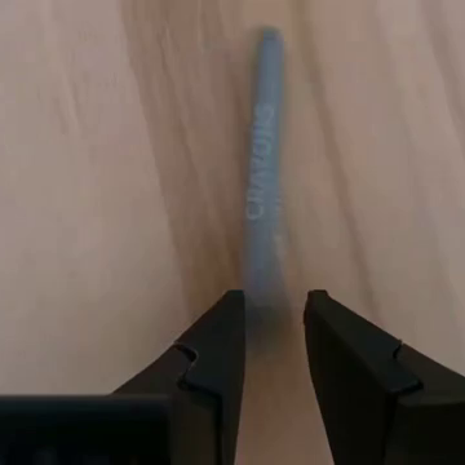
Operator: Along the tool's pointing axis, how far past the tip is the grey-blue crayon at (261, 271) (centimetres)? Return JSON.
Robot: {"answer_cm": 1.2}
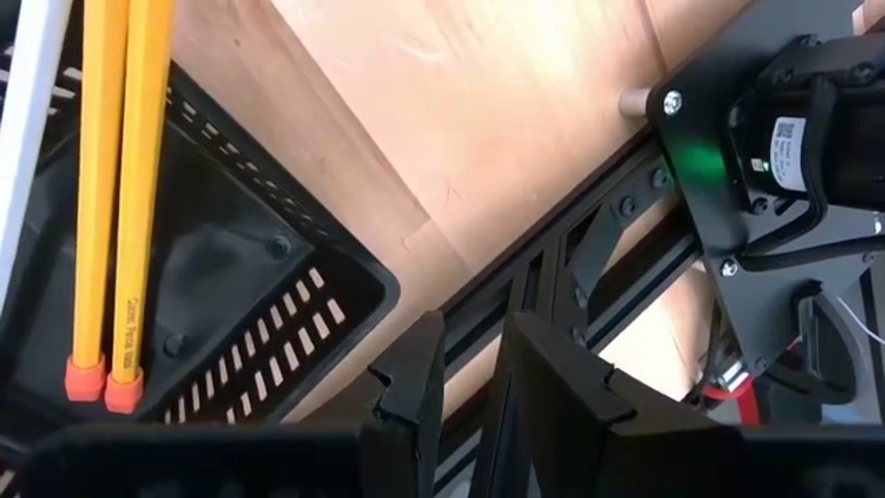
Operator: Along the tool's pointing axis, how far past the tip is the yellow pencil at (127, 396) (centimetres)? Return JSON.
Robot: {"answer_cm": 3.2}
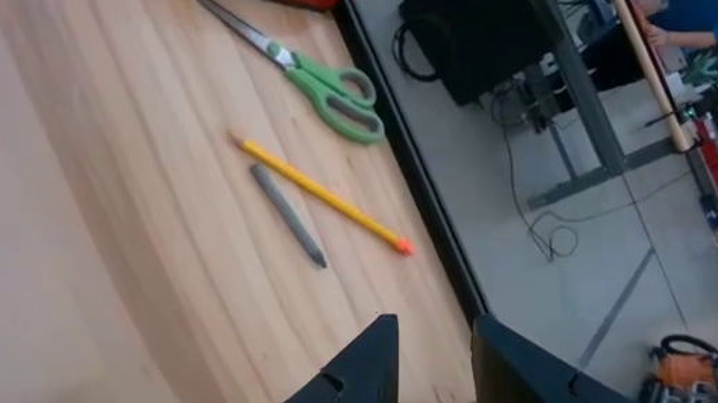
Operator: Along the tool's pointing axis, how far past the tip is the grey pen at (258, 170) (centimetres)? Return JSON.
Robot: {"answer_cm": 22.2}
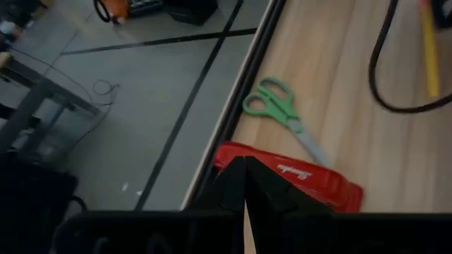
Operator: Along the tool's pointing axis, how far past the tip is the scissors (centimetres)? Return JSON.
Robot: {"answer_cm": 23.6}
